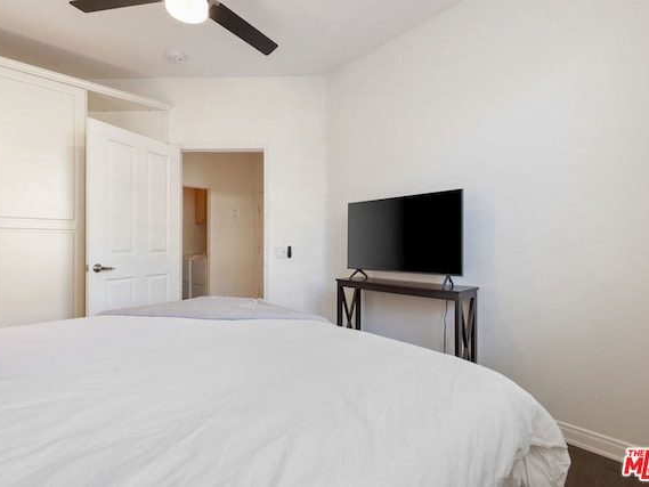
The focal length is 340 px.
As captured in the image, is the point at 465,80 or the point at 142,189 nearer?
the point at 465,80

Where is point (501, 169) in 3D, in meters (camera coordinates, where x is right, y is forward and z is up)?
(1.09, 2.17, 0.46)

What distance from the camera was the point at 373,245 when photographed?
2652 millimetres

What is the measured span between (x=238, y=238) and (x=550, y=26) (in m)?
4.53

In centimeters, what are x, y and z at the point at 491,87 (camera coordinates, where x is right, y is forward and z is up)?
(105, 221, 99)

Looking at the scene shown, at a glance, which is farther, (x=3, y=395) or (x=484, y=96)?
(x=484, y=96)

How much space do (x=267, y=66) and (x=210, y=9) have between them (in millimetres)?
1365

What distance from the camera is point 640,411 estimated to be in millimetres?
1704

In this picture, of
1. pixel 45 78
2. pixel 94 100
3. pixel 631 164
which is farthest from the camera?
pixel 94 100

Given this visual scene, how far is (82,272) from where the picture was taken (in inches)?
106

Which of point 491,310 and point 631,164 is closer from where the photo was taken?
point 631,164

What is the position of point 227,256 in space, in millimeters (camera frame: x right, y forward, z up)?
(-1519, 5316, -196)

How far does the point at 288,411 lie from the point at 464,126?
2243 mm

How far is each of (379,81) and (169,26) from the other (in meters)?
1.65

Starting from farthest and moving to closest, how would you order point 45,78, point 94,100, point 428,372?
1. point 94,100
2. point 45,78
3. point 428,372

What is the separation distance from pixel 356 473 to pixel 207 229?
5524 mm

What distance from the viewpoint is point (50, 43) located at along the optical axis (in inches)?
103

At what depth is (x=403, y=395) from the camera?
2.61ft

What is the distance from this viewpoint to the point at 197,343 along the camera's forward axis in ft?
3.72

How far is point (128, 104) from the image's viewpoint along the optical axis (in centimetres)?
312

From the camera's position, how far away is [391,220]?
2.52m

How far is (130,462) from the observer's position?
535 millimetres

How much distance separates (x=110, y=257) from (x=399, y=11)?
2.77 metres
